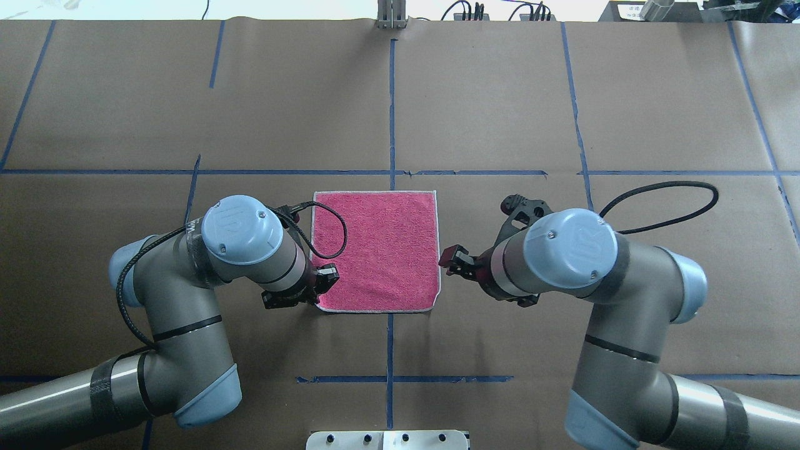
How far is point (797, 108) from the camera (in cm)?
96.0
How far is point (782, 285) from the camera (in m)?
0.822
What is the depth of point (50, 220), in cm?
85.2
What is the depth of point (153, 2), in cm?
119.3
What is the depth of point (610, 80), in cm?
98.2
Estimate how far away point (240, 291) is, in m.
0.806
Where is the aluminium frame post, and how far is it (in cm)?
(391, 14), 99.2 cm
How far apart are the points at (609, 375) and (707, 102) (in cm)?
82.3
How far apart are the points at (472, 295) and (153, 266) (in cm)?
52.7
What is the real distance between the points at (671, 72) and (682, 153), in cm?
20.3
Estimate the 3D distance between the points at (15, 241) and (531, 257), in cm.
94.6
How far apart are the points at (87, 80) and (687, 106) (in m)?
1.332
